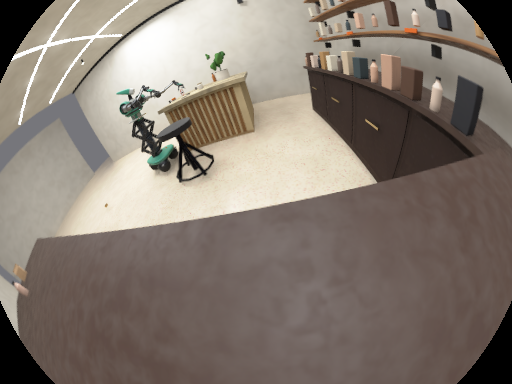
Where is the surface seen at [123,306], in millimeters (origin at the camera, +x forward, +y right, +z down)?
(166, -216, 187)

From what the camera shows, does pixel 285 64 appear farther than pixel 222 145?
Yes

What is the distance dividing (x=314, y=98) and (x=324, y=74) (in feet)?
2.327

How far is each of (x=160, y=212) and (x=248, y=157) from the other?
123.8 cm

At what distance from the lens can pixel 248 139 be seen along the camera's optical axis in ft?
7.712

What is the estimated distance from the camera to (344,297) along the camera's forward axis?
0.131 m

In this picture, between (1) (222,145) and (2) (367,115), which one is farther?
(1) (222,145)

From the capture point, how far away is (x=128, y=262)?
230 mm

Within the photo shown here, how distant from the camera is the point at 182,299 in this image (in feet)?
0.557

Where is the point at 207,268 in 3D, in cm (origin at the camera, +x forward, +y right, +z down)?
(19.7, -6.3, 10.0)

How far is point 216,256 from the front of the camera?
207 mm

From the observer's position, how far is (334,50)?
249.6cm

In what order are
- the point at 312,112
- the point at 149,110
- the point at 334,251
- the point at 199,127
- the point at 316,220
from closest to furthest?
the point at 334,251 < the point at 316,220 < the point at 199,127 < the point at 312,112 < the point at 149,110

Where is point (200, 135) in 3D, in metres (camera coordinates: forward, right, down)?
(2.472, -0.885, -0.901)

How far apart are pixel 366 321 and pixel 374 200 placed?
6.33 inches

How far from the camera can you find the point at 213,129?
7.919ft

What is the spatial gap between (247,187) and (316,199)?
139.4 cm

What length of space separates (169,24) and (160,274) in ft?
15.684

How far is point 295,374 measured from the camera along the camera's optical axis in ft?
0.283

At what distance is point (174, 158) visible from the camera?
261.3cm

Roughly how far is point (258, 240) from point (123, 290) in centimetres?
25.5

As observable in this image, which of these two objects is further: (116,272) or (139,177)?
(139,177)

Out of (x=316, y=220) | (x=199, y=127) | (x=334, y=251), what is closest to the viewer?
(x=334, y=251)
